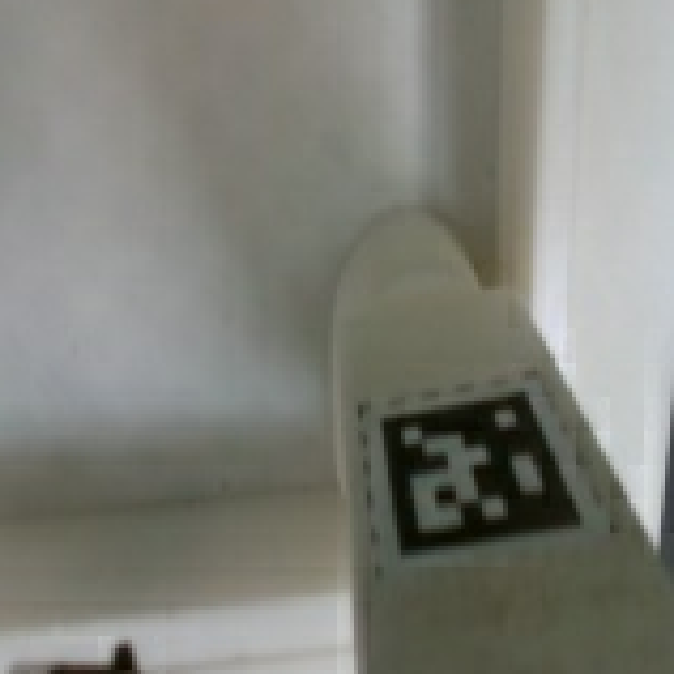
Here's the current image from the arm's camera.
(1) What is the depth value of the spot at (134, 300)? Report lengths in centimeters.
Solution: 14.5 cm
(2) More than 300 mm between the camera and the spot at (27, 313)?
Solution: no
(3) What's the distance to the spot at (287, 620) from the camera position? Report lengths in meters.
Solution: 0.134 m
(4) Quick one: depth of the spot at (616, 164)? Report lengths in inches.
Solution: 4.6 in
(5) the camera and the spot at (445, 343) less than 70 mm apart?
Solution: no
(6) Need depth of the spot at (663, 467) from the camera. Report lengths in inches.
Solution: 5.0 in
